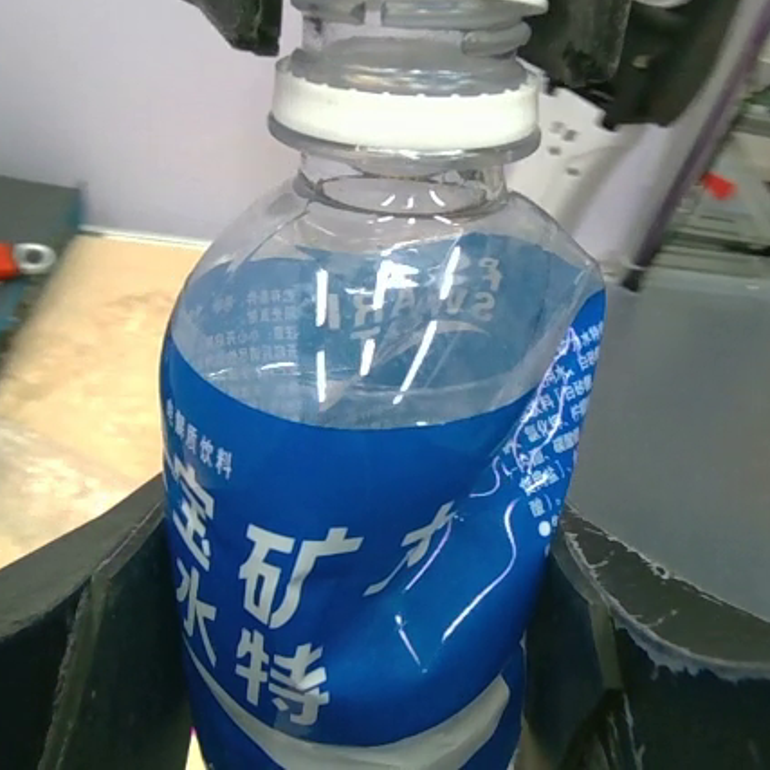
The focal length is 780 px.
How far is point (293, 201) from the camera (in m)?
0.094
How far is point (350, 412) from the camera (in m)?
0.081
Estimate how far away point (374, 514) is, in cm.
8.3
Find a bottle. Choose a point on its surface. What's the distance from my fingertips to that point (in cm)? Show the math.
Where the fingertips would meet: at (362, 469), depth ≈ 14.8 cm
Bottle: at (388, 320), depth ≈ 8.5 cm
Ahead = object depth − fingertip depth = 8.5 − 14.8 = -6.3 cm
Right of the fingertips ≈ 0.6 cm
Down from the fingertips ≈ -2.7 cm
Total distance = √(ahead² + right² + down²) = √((-6.3)² + 0.6² + (-2.7)²) = 6.9 cm
